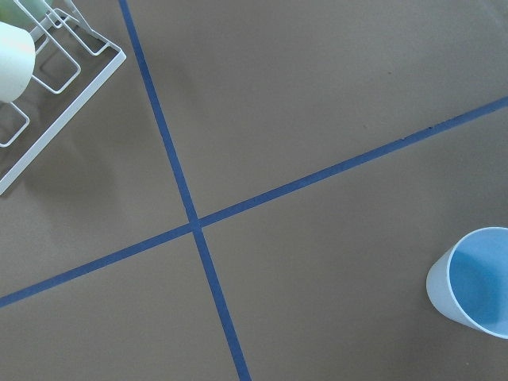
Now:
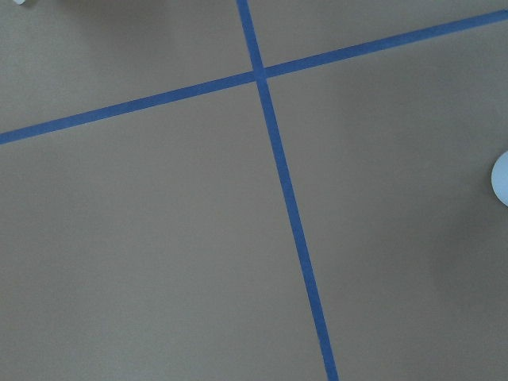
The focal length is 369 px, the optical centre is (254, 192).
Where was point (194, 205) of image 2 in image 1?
[142, 358]
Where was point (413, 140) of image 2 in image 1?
[343, 265]
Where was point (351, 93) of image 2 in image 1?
[278, 230]
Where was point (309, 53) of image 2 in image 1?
[236, 201]
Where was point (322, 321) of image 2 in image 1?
out of view
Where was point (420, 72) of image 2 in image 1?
[337, 203]
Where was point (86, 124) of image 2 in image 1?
[45, 290]
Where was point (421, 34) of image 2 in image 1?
[331, 171]
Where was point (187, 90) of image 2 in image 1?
[133, 248]
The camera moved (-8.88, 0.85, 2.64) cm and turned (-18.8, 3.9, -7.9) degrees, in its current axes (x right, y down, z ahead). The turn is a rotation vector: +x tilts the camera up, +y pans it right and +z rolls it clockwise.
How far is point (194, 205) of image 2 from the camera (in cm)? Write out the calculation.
Match in image 1: (142, 358)
Lens distortion: small
With the camera's turn undone = (142, 358) rotated by (18.8, -3.9, 7.9) degrees = (111, 212)
Disparity in x = 111 - 194 = -83 px
Pixels from centre = 111 - 254 = -143 px
Depth = (focal length * move right - pixels from centre * move ahead) / disparity = (369 * (-8.88) - (-143) * 2.64) / (-83) = (-3276.72 - (-377.52)) / (-83) = -2899.2 / (-83) = 34.9 cm
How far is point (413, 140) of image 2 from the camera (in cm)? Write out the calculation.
Match in image 1: (343, 265)
Lens distortion: small
With the camera's turn undone = (343, 265) rotated by (18.8, -3.9, 7.9) degrees = (313, 152)
Disparity in x = 313 - 413 = -100 px
Pixels from centre = 313 - 254 = 59 px
Depth = (focal length * move right - pixels from centre * move ahead) / disparity = (369 * (-8.88) - 59 * 2.64) / (-100) = (-3276.72 - 155.76) / (-100) = -3432.48 / (-100) = 34.3 cm
